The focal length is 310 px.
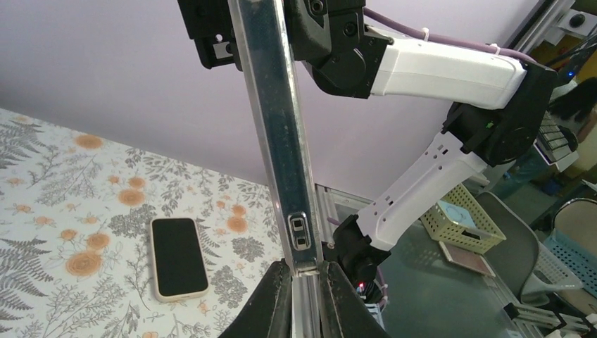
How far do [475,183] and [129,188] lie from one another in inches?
39.90

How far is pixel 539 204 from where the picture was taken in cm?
338.3

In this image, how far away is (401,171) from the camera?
834mm

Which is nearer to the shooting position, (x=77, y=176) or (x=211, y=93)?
(x=77, y=176)

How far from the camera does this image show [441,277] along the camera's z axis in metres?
0.730

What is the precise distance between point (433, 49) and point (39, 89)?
0.747 metres

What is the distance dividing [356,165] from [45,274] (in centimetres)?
65.3

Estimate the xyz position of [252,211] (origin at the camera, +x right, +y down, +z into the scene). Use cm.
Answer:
(-10.0, 9.2, 64.5)

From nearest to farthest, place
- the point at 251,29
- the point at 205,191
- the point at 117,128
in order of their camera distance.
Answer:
1. the point at 251,29
2. the point at 205,191
3. the point at 117,128

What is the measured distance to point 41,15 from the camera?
55.3cm

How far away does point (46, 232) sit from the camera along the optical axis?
43.1cm

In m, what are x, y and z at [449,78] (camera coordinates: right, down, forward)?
(0.154, -0.092, 0.311)

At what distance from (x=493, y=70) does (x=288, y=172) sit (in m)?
0.331

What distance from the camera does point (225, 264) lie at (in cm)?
51.4

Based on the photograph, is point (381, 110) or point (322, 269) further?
point (381, 110)

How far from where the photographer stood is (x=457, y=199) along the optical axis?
3.301 ft

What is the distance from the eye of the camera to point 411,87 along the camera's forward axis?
306 mm
